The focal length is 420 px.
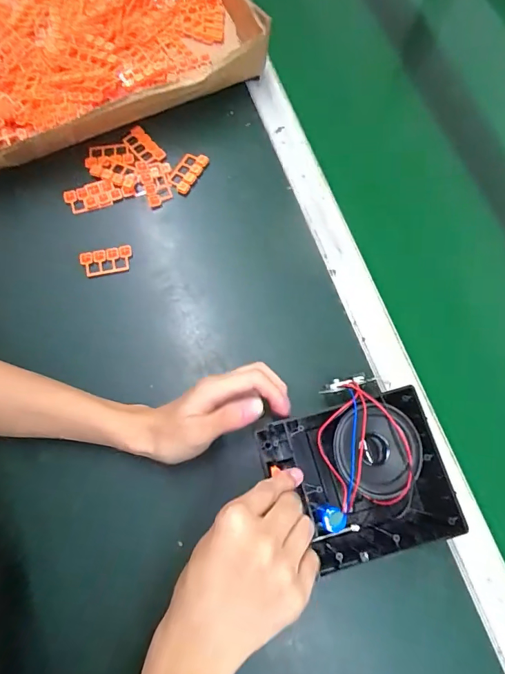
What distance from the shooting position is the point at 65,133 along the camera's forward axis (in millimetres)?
469

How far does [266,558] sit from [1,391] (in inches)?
10.80

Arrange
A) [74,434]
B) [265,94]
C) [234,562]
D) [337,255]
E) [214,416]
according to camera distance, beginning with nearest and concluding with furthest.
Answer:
[234,562] → [214,416] → [74,434] → [337,255] → [265,94]

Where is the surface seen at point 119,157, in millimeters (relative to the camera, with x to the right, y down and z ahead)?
(-153, -207, 486)

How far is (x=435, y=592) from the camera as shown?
1.219 ft

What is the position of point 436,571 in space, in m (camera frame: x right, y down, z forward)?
(0.163, 0.208, 0.375)

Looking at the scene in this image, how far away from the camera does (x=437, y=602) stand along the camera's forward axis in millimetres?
369

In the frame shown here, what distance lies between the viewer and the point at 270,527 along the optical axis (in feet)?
0.881

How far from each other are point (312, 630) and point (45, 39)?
27.91 inches

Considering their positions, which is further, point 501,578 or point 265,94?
point 265,94

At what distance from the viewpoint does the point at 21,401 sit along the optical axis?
37.3cm

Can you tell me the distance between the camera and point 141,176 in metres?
0.476

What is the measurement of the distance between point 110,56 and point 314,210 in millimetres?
313

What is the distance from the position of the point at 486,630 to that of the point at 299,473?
0.722ft

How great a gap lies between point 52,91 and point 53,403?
367 millimetres

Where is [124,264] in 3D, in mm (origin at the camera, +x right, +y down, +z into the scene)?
(-138, -79, 456)

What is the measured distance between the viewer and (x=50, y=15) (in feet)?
1.725

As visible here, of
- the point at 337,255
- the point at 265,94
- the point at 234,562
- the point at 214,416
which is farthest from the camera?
the point at 265,94

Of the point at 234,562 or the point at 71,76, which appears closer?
the point at 234,562

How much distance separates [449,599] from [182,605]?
9.85 inches

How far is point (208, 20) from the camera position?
53.2 cm

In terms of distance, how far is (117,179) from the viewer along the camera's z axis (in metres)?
0.475
